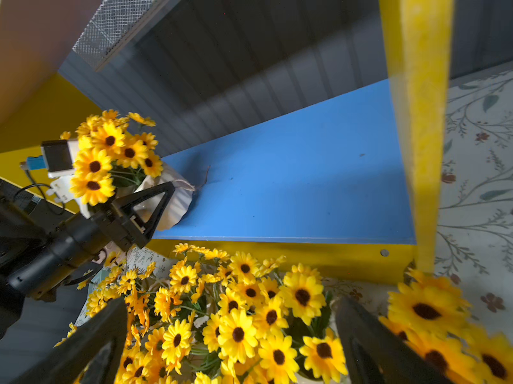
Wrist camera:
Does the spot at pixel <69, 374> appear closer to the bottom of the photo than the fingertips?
yes
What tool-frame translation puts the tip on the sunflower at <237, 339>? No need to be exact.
right 1mm, down 117mm, forward 57mm
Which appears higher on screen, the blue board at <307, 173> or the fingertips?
the blue board at <307, 173>
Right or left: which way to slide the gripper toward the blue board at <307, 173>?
right
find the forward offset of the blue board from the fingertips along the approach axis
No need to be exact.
186mm
